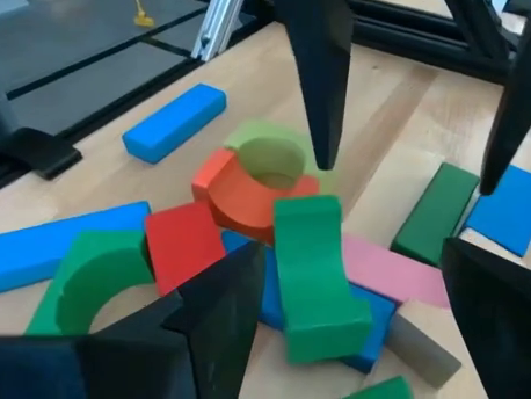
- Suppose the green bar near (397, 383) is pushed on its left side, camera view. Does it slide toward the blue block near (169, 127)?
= no
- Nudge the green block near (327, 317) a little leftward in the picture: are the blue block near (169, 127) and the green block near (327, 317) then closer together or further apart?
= closer together
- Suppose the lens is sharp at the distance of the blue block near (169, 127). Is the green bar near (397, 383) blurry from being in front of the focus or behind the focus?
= in front of the focus
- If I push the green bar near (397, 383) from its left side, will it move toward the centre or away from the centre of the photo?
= away from the centre
